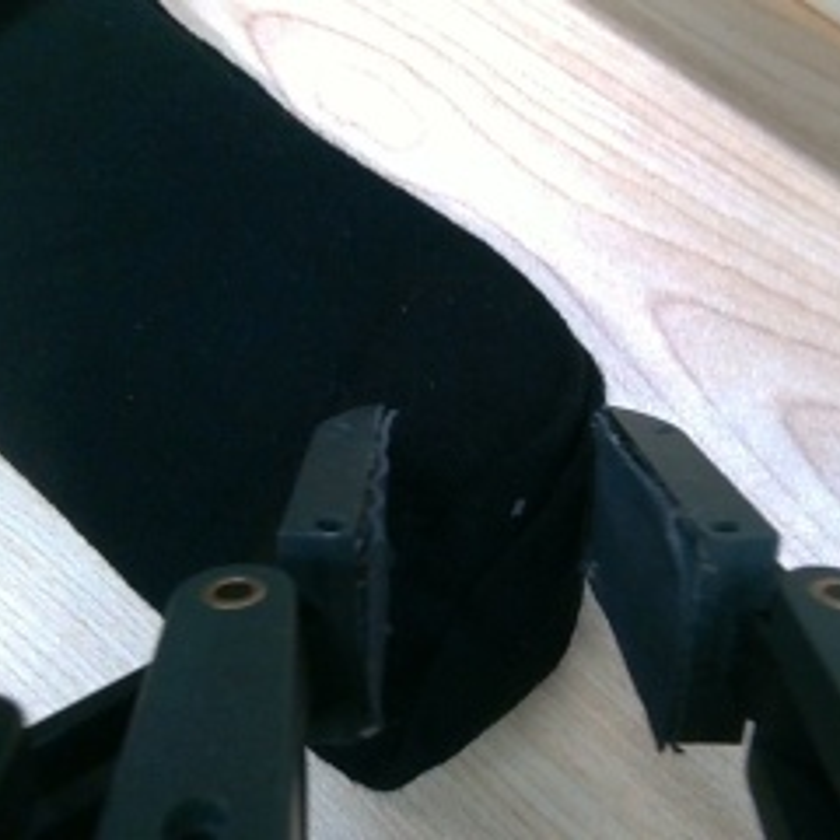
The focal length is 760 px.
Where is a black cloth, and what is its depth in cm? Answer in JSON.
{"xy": [1, 173], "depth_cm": 13.8}
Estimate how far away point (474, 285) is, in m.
0.119
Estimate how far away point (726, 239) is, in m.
0.136
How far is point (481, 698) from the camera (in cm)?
10.5
